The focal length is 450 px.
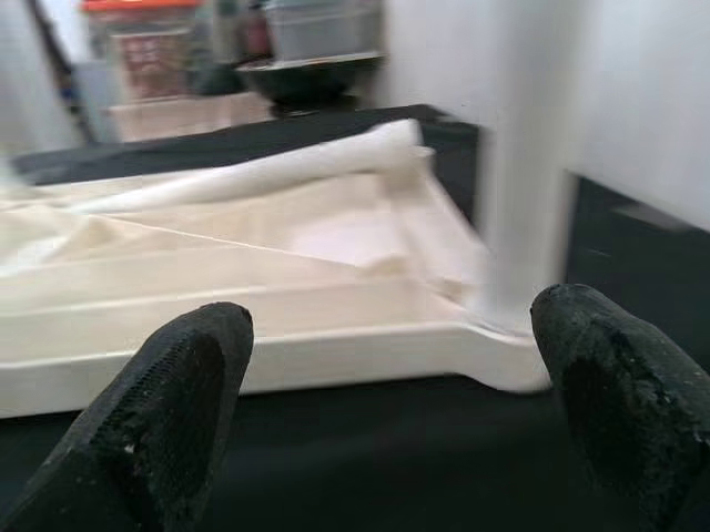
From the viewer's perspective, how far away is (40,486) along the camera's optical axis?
0.182ft

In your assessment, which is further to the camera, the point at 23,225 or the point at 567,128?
the point at 23,225

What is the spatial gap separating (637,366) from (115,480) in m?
0.074

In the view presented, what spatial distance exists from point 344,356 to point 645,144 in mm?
377

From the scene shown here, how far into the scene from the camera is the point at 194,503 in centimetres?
7.1

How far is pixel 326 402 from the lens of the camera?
0.772ft

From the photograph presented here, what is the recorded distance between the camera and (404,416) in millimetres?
227

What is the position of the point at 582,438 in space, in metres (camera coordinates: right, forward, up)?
(0.040, 0.079, -0.031)

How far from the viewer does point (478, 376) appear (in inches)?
9.22

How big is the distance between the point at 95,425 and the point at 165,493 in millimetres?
14

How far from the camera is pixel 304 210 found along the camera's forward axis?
16.79 inches

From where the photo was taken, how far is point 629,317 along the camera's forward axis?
7.7cm

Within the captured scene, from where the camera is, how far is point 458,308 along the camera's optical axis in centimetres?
24.3

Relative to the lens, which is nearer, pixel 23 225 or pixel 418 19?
pixel 23 225

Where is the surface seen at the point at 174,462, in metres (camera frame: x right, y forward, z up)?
(-0.026, 0.066, -0.030)

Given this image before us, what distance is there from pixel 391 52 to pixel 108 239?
0.791m

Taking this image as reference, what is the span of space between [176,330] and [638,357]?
0.241 ft

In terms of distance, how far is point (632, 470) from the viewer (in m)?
0.066

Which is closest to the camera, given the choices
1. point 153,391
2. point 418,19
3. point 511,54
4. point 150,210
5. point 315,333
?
point 153,391

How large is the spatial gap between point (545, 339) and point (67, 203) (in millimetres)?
504

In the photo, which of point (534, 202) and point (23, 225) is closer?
point (534, 202)

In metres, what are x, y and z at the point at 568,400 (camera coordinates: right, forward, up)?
(0.040, 0.083, -0.026)

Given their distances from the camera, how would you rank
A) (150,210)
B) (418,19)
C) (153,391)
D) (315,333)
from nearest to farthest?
(153,391) → (315,333) → (150,210) → (418,19)
